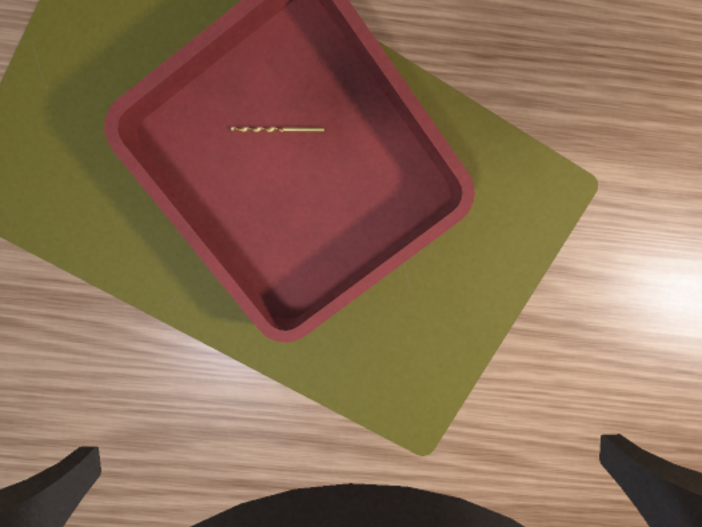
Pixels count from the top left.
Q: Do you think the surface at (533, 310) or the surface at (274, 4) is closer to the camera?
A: The surface at (274, 4)
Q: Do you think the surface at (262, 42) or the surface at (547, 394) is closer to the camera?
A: The surface at (262, 42)
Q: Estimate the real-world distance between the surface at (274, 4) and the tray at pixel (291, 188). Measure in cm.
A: 10.9 centimetres
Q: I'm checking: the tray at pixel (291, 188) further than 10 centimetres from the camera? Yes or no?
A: Yes
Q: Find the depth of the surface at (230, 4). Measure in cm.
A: 27.7 centimetres
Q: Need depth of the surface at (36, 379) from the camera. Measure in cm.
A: 30.6 centimetres
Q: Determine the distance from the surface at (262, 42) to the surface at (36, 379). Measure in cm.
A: 27.4 centimetres
